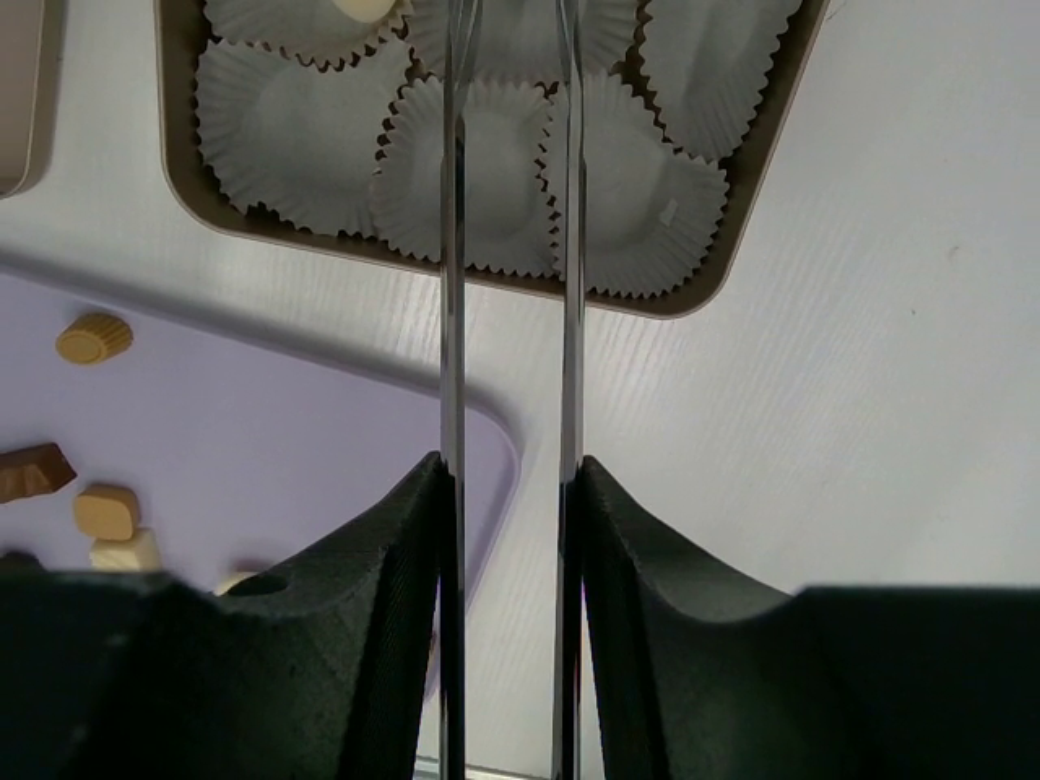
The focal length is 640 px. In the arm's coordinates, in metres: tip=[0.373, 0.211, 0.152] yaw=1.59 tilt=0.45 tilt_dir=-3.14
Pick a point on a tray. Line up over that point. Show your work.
Tray: at (182, 28)
Going straight down, the gripper lands at: (514, 300)
Error right in the picture ≈ -0.100 m
Error up in the picture ≈ 0.099 m
Picture right, in the arm's axes = (cos(yaw), sin(yaw)) = (cos(1.59), sin(1.59)) = (-0.019, 1.000)
Picture up, in the arm's axes = (-sin(yaw), cos(yaw)) = (-1.000, -0.019)
Move = error right × picture right + error up × picture up = -0.100 × (-0.019, 1.000) + 0.099 × (-1.000, -0.019) = (-0.097, -0.102) m
New position = tip + move = (0.373, 0.211) + (-0.097, -0.102) = (0.276, 0.109) m
Distance to move = √((-0.097)² + (-0.102)²) = 0.141 m
Lined up already (within 0.02 m)? 0.141 ≥ 0.02, so no
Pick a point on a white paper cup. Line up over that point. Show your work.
White paper cup: at (290, 130)
Going straight down, the gripper lands at: (514, 300)
Error right in the picture ≈ -0.084 m
Error up in the picture ≈ 0.069 m
Picture right, in the arm's axes = (cos(yaw), sin(yaw)) = (cos(1.59), sin(1.59)) = (-0.019, 1.000)
Picture up, in the arm's axes = (-sin(yaw), cos(yaw)) = (-1.000, -0.019)
Move = error right × picture right + error up × picture up = -0.084 × (-0.019, 1.000) + 0.069 × (-1.000, -0.019) = (-0.067, -0.085) m
New position = tip + move = (0.373, 0.211) + (-0.067, -0.085) = (0.306, 0.126) m
Distance to move = √((-0.067)² + (-0.085)²) = 0.108 m
Lined up already (within 0.02 m)? 0.108 ≥ 0.02, so no
